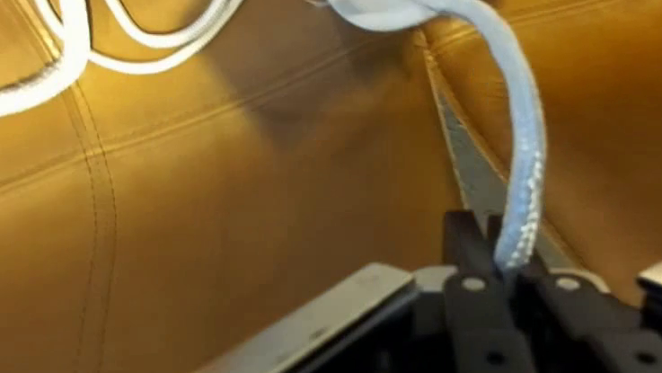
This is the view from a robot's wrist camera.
Query: The spot at <174, 92> — depth?
Result: 39.6cm
Query: Camera distance of the spot at <304, 223>?
Result: 32.1cm
Query: How far is it from the spot at <112, 206> over to the spot at <202, 336>?
Result: 11.7cm
Query: Need depth of the spot at <393, 234> from the camera.
Result: 29.3cm
Query: Which object has the greater depth, the spot at <202, 336> or the spot at <466, 324>?
Result: The spot at <202, 336>
